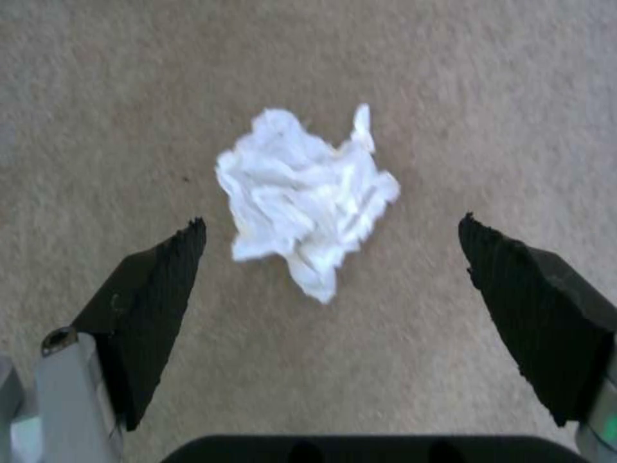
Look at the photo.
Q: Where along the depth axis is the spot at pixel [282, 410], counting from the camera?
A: About 200 mm from the camera.
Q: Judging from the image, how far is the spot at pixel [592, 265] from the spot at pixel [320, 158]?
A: About 194 mm, straight-line.
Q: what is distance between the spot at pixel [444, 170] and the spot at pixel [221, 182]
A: That's roughly 149 mm.
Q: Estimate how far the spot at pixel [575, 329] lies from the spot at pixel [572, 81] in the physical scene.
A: It's about 215 mm.
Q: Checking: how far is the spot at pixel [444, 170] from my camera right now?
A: 215 mm from the camera.
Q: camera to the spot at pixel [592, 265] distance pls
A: Its depth is about 212 mm.
